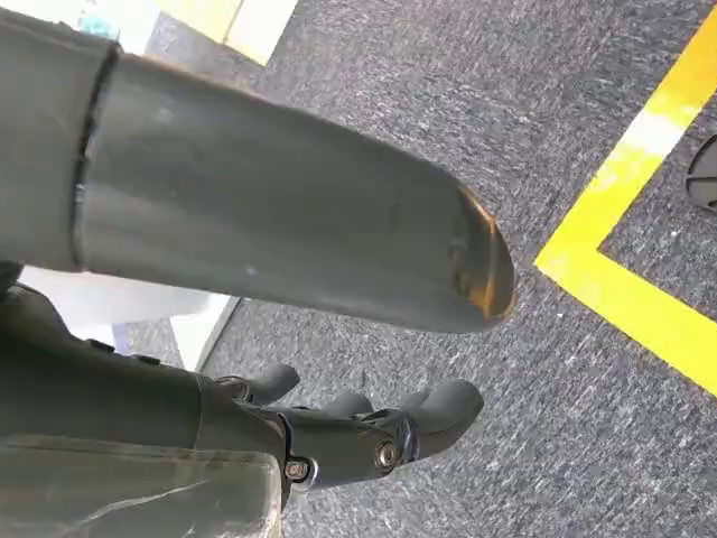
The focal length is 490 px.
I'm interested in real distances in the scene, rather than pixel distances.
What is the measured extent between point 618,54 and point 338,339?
25.01 inches

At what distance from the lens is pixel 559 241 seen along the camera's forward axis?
2.182ft

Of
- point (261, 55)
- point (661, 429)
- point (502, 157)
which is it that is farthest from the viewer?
point (261, 55)

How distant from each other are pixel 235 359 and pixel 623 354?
823mm

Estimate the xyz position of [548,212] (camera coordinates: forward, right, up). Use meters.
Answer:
(0.690, 0.269, 0.080)

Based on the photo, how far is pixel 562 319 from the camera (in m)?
0.63

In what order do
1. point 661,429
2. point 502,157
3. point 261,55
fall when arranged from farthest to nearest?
1. point 261,55
2. point 502,157
3. point 661,429

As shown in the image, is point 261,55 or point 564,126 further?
point 261,55

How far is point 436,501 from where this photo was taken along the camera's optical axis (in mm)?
692

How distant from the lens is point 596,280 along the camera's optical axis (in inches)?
24.30

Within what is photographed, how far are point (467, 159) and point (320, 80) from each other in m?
0.55

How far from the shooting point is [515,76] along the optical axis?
0.79m

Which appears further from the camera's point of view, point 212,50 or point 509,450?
point 212,50

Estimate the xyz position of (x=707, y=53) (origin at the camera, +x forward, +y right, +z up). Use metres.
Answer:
(0.597, 0.427, 0.264)

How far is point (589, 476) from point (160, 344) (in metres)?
1.19

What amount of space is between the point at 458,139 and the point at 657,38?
1.019ft

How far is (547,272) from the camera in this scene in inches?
26.23

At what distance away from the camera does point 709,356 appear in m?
0.52

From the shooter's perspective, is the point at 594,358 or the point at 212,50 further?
the point at 212,50

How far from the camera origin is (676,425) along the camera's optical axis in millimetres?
521

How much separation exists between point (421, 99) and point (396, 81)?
10.0 cm

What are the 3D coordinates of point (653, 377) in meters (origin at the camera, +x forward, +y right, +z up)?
(0.546, 0.332, -0.122)

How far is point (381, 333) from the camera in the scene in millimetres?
846
